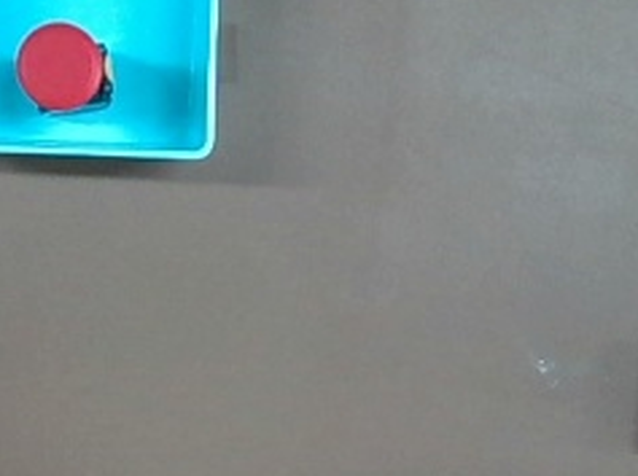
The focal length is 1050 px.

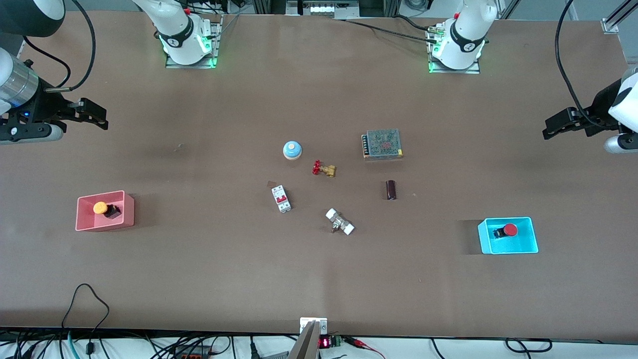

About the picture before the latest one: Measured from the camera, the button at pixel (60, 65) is 466 mm away.
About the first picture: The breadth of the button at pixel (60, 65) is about 41 mm.
